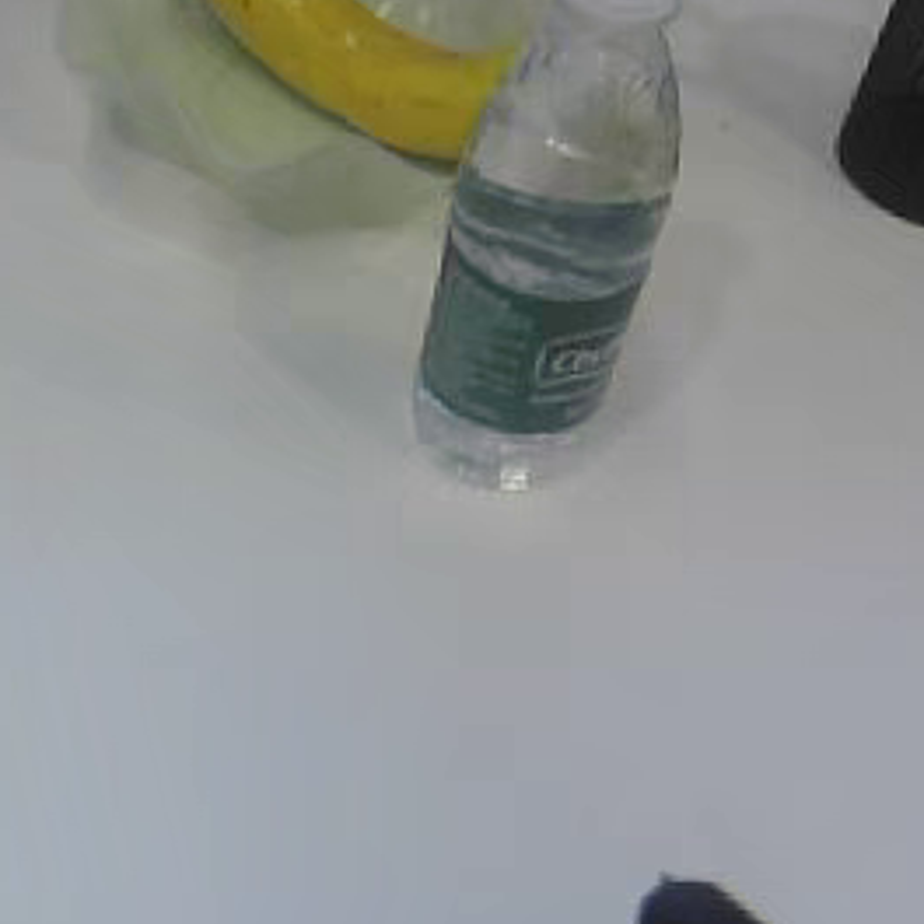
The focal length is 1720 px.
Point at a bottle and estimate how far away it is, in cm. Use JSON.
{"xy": [572, 155], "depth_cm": 46.1}
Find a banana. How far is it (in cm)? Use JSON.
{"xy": [393, 85], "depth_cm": 62.7}
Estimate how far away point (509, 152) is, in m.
0.467
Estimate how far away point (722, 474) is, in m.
0.562
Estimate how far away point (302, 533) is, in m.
0.534
